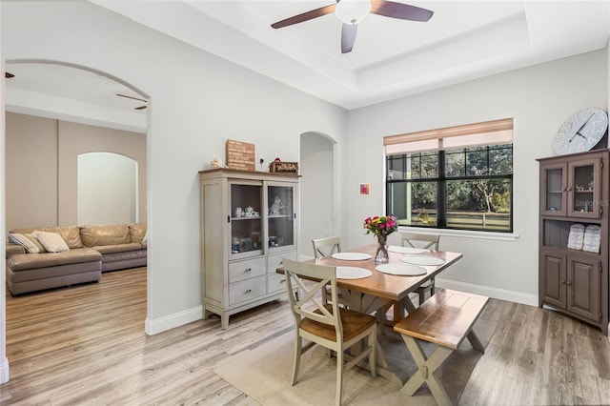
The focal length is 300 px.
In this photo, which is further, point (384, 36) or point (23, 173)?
point (23, 173)

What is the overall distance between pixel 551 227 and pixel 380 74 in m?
2.86

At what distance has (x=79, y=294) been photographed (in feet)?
13.7

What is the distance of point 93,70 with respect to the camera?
2561mm

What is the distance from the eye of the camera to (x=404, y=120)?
15.4 ft

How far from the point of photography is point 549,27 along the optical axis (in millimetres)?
2811

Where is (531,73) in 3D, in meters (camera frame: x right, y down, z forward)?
(2.73, -1.56, 3.64)

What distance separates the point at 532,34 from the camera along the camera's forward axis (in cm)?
295

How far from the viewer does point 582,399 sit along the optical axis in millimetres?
1937

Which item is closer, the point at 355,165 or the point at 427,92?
the point at 427,92

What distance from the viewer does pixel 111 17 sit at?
2629 millimetres

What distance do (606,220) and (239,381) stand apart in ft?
11.6

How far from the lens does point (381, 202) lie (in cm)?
495

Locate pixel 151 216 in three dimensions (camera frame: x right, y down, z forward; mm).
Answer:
(-1487, 134, 2918)

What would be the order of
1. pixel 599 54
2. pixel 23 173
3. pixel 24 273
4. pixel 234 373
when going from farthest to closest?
pixel 23 173
pixel 24 273
pixel 599 54
pixel 234 373

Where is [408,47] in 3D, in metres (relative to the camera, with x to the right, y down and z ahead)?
(1.30, -1.96, 3.80)

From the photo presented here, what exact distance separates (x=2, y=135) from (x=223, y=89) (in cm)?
199

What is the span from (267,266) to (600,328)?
332 cm

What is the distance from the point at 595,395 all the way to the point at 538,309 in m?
1.70

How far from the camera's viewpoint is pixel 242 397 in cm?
200

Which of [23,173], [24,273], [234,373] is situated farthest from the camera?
[23,173]

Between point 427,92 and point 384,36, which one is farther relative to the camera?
point 427,92

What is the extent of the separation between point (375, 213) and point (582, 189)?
2.58 meters
